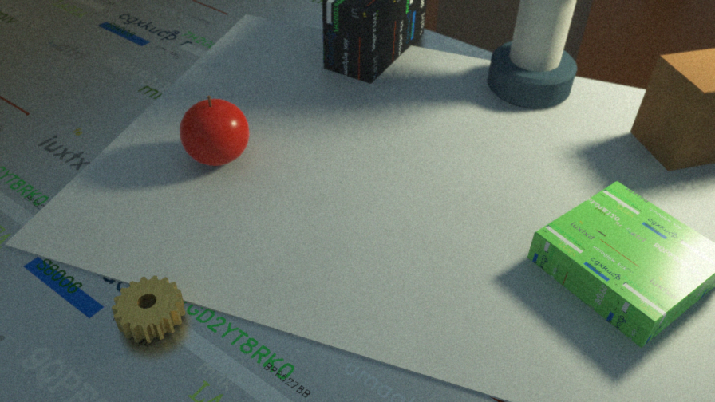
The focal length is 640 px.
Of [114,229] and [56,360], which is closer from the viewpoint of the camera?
[56,360]

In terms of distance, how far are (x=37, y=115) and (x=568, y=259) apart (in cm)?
51.8

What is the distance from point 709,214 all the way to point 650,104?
0.379 feet

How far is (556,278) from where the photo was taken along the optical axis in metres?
0.486

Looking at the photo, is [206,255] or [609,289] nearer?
[609,289]

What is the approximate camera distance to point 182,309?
45.3 cm

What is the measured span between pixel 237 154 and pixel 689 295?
37.3 centimetres

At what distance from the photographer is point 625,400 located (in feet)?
1.360

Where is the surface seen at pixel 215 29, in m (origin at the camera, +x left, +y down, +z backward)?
(0.171, -0.207, -0.772)

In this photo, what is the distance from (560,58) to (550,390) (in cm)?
36.7

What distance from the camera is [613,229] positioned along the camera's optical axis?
0.488 m

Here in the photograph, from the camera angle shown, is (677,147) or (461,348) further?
(677,147)

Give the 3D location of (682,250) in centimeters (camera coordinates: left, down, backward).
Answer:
(-24.0, 3.7, -47.3)

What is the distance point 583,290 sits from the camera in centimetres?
46.7

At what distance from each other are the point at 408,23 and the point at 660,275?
39.6cm

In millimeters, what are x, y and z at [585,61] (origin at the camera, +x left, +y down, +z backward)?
(-860, -529, -2415)

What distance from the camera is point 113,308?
0.441 m

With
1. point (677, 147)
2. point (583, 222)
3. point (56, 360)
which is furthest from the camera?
point (677, 147)

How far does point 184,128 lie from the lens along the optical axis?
0.550 m

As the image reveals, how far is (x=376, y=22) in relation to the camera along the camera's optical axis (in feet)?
2.110

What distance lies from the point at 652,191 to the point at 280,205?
328 millimetres

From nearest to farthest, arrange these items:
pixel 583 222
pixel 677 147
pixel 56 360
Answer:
pixel 56 360
pixel 583 222
pixel 677 147

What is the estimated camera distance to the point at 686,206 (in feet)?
1.815
